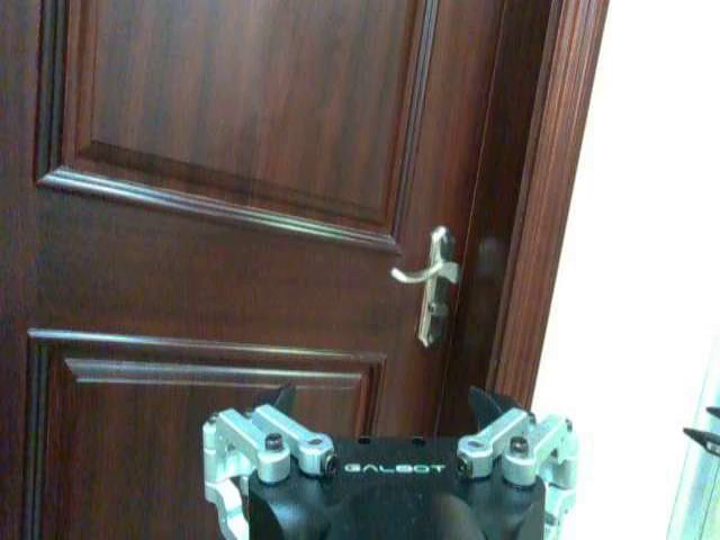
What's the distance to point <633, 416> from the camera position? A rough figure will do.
0.66 m
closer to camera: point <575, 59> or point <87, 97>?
point <87, 97>
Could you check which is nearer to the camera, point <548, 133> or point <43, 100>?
point <43, 100>
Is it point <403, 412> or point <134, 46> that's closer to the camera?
point <134, 46>
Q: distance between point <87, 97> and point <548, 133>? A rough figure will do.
0.54 m
